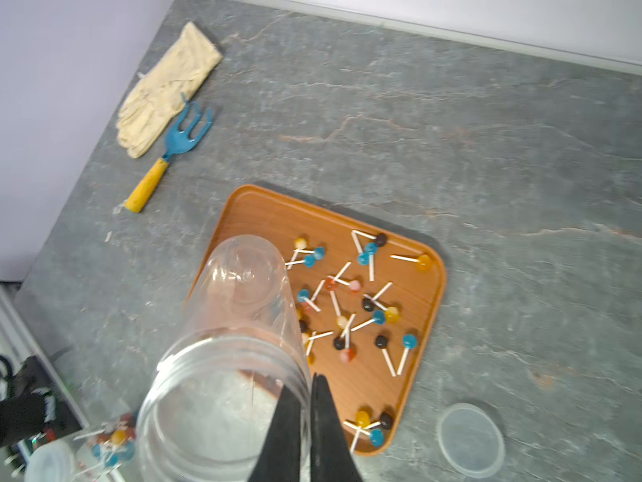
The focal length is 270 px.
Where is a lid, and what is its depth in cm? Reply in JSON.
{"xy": [471, 441], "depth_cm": 26.8}
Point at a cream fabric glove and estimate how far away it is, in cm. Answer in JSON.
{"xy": [152, 104], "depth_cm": 51.9}
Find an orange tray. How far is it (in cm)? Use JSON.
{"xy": [264, 213], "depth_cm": 39.6}
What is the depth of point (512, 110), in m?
0.313
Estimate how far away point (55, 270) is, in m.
0.541
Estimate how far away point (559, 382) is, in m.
0.255
